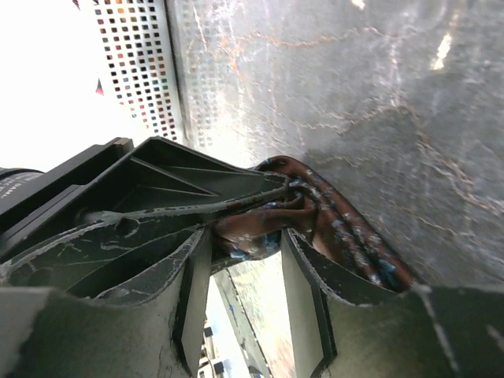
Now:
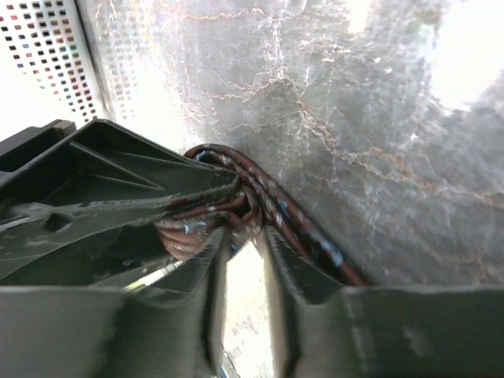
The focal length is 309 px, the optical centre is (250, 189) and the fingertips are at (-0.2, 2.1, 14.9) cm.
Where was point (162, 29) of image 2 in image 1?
[252, 59]
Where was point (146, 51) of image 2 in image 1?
[232, 81]
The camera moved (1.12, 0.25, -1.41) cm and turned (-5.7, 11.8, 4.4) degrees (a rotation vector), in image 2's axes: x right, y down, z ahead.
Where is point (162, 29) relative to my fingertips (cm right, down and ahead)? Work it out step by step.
Match in image 1: (252, 59)
Lens distortion: small
With the camera's turn undone = (252, 59) rotated by (5.7, -11.8, -4.4) degrees = (174, 20)
Disparity in x = 174 - 162 = 12 px
Pixels from centre = 174 - 250 = -76 px
Depth = (focal length * move right - pixels from centre * move ahead) / disparity = (309 * 1.12 - (-76) * (-1.41)) / 12 = (346.08 - 107.16) / 12 = 238.92 / 12 = 19.9 cm
Right of the camera = (x - centre x) * depth / focal length = (162 - 250) * 19.9 / 309 = -5.7 cm
Down from the camera = (y - centre y) * depth / focal length = (29 - 189) * 19.9 / 309 = -10.3 cm
From the fingertips = (right, down, depth) - fingertips = (-5.7, -10.3, 19.9) - (-0.2, 2.1, 14.9) = (-5.5, -12.4, 5.0) cm
Between the fingers? no
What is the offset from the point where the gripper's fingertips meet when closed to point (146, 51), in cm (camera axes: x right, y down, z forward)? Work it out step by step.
Match in image 1: (232, 81)
Lens distortion: small
With the camera's turn undone = (232, 81) rotated by (5.7, -11.8, -4.4) degrees = (154, 45)
Disparity in x = 154 - 146 = 8 px, too small to triangulate
Depth by eye ≈ 23.1 cm
Right of the camera = (x - centre x) * depth / focal length = (146 - 250) * 23.1 / 309 = -7.8 cm
Down from the camera = (y - centre y) * depth / focal length = (51 - 189) * 23.1 / 309 = -10.3 cm
From the fingertips = (right, down, depth) - fingertips = (-7.8, -10.3, 23.1) - (-0.2, 2.1, 14.9) = (-7.6, -12.4, 8.2) cm
Between the fingers? no
